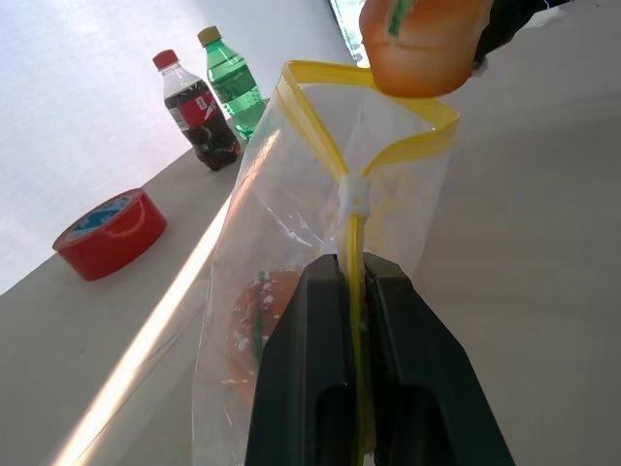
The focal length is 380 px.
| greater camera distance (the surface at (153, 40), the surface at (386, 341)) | The surface at (153, 40) |
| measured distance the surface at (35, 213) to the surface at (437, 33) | 0.84 metres |
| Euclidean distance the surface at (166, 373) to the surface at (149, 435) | 0.04 metres |
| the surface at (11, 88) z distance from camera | 0.68 metres |
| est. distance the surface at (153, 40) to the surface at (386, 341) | 1.02 metres |
